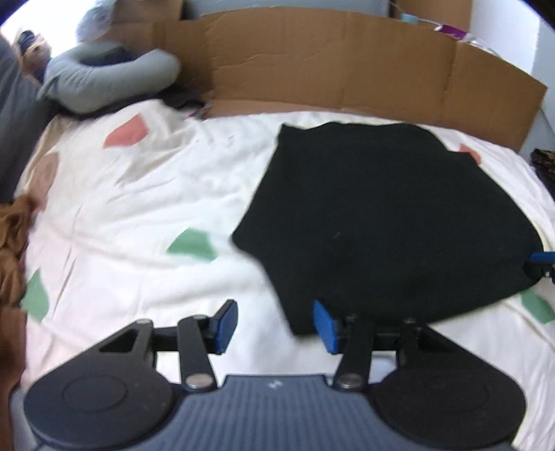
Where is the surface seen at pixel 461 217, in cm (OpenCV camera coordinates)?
(18.5, -2.6, 20.5)

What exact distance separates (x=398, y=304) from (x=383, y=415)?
5.39 inches

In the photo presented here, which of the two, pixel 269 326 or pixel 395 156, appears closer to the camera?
pixel 269 326

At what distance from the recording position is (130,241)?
0.22 metres

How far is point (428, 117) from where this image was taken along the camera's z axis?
40.5 cm

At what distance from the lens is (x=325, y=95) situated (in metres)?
0.42

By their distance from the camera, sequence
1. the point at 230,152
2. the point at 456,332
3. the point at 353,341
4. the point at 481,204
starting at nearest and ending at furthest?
the point at 353,341
the point at 456,332
the point at 481,204
the point at 230,152

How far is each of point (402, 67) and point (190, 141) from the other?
0.39 m

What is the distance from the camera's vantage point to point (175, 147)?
31.3cm

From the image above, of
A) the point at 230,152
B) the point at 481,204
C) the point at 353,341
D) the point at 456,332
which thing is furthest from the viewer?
the point at 230,152

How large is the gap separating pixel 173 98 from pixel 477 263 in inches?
19.22

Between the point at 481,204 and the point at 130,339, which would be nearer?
the point at 130,339

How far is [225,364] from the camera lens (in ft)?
0.54

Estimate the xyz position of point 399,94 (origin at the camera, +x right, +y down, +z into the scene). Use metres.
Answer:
(0.235, -0.285, 0.385)

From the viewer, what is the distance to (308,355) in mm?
168

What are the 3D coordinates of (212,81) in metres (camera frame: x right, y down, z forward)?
(-0.125, -0.322, 0.424)

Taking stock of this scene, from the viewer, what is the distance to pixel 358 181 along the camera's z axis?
228 mm

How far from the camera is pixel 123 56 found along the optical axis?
349 mm

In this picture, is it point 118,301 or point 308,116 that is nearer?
point 118,301

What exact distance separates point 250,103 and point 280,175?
0.30 m

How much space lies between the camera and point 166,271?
0.20 metres

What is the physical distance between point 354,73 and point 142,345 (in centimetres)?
49.6

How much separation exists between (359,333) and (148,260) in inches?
7.57
